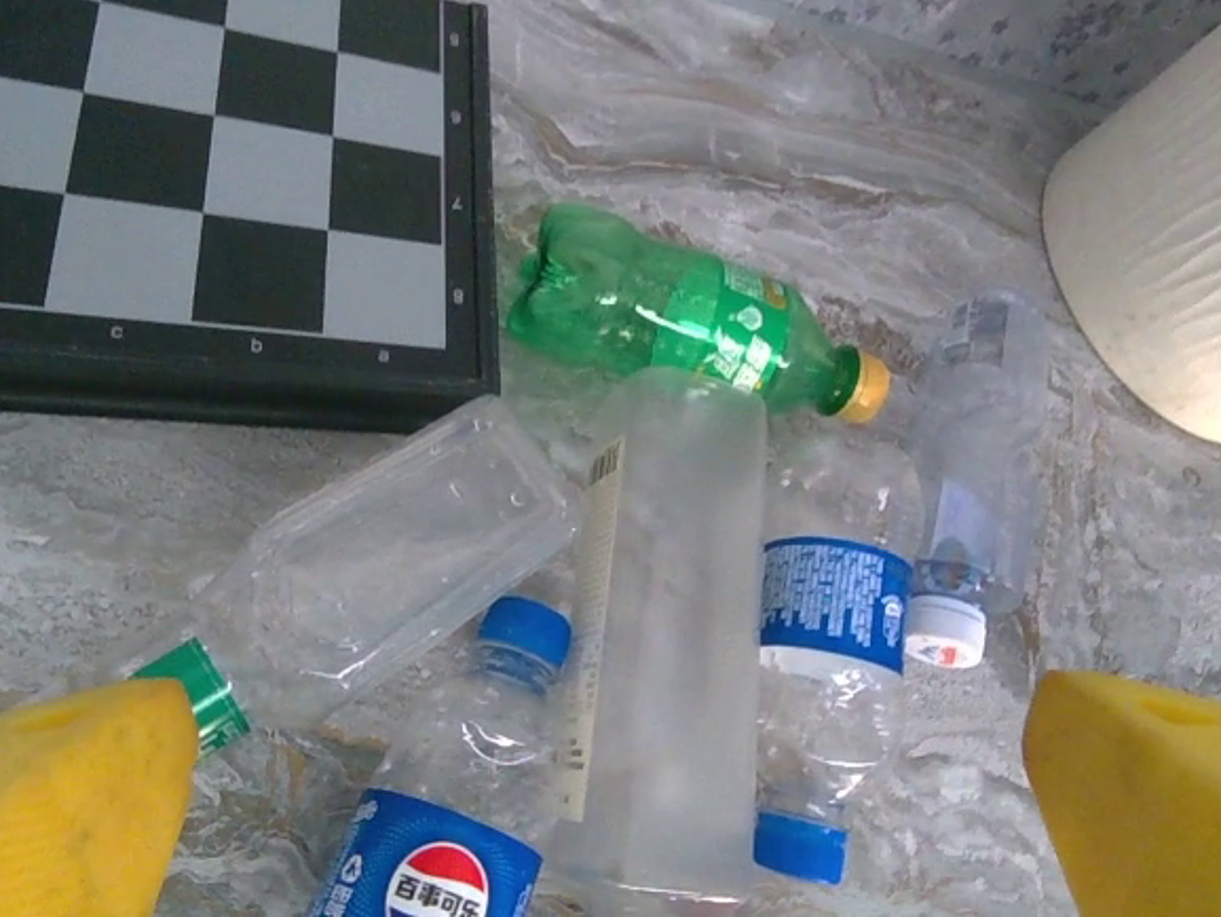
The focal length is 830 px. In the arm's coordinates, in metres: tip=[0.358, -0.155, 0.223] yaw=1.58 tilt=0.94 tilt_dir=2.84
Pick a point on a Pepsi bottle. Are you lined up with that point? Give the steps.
Pepsi bottle: at (453, 820)
Where the gripper would land if it went straight down: (377, 764)
Error right in the image: about 0.019 m
Error up in the image: about -0.014 m
Image right, in the arm's axes = (cos(yaw), sin(yaw)) = (cos(1.58), sin(1.58)) = (-0.009, 1.000)
Image up, in the arm's axes = (-sin(yaw), cos(yaw)) = (-1.000, -0.009)
Move = error right * image right + error up * image up = 0.019 * (-0.009, 1.000) + (-0.014) * (-1.000, -0.009) = (0.014, 0.019) m
New position = tip + move = (0.358, -0.155) + (0.014, 0.019) = (0.372, -0.136) m
Distance to move = sqrt(0.014^2 + 0.019^2) = 0.024 m
Lined up (within 0.02 m)? 0.024 >= 0.02, so no
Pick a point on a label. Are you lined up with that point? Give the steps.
Label: at (417, 858)
Where the gripper would land if it went straight down: (377, 764)
Error right in the image: about 0.010 m
Error up in the image: about -0.023 m
Image right, in the arm's axes = (cos(yaw), sin(yaw)) = (cos(1.58), sin(1.58)) = (-0.009, 1.000)
Image up, in the arm's axes = (-sin(yaw), cos(yaw)) = (-1.000, -0.009)
Move = error right * image right + error up * image up = 0.010 * (-0.009, 1.000) + (-0.023) * (-1.000, -0.009) = (0.023, 0.010) m
New position = tip + move = (0.358, -0.155) + (0.023, 0.010) = (0.381, -0.145) m
Distance to move = sqrt(0.023^2 + 0.010^2) = 0.025 m
Lined up (within 0.02 m)? 0.025 >= 0.02, so no
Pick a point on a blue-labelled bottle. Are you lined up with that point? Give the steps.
Blue-labelled bottle: at (843, 495)
Where the gripper would land if it went straight down: (377, 764)
Error right in the image: about 0.158 m
Error up in the image: about 0.095 m
Image right, in the arm's axes = (cos(yaw), sin(yaw)) = (cos(1.58), sin(1.58)) = (-0.009, 1.000)
Image up, in the arm's axes = (-sin(yaw), cos(yaw)) = (-1.000, -0.009)
Move = error right * image right + error up * image up = 0.158 * (-0.009, 1.000) + 0.095 * (-1.000, -0.009) = (-0.096, 0.157) m
New position = tip + move = (0.358, -0.155) + (-0.096, 0.157) = (0.262, 0.002) m
Distance to move = sqrt((-0.096)^2 + 0.157^2) = 0.184 m
Lined up (within 0.02 m)? 0.184 >= 0.02, so no
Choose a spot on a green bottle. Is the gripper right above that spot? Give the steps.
Green bottle: at (622, 303)
Where the gripper would land if it went straight down: (377, 764)
Error right in the image: about 0.068 m
Error up in the image: about 0.157 m
Image right, in the arm's axes = (cos(yaw), sin(yaw)) = (cos(1.58), sin(1.58)) = (-0.009, 1.000)
Image up, in the arm's axes = (-sin(yaw), cos(yaw)) = (-1.000, -0.009)
Move = error right * image right + error up * image up = 0.068 * (-0.009, 1.000) + 0.157 * (-1.000, -0.009) = (-0.158, 0.067) m
New position = tip + move = (0.358, -0.155) + (-0.158, 0.067) = (0.200, -0.088) m
Distance to move = sqrt((-0.158)^2 + 0.067^2) = 0.172 m
Lined up (within 0.02 m)? 0.172 >= 0.02, so no
